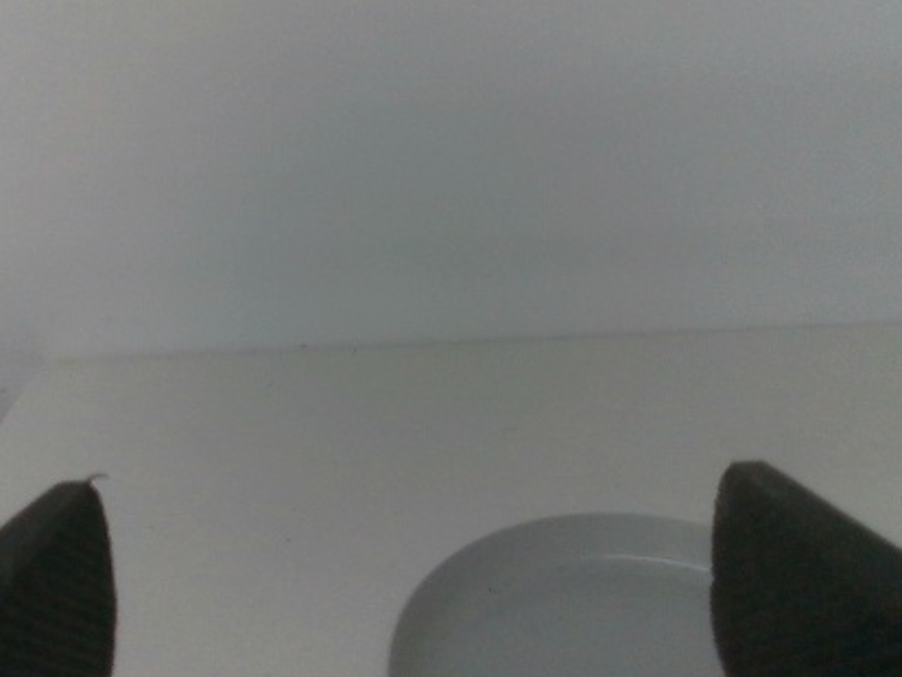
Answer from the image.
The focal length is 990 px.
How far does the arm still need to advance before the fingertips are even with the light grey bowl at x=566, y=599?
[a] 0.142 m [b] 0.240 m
b
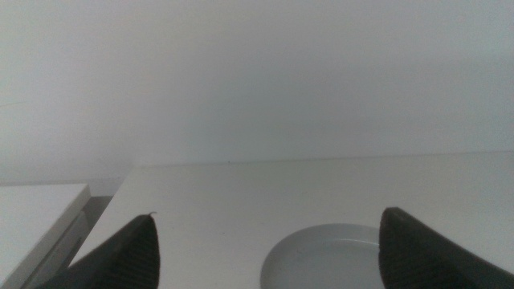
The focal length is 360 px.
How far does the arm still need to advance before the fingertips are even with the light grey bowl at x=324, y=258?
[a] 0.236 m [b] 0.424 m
a
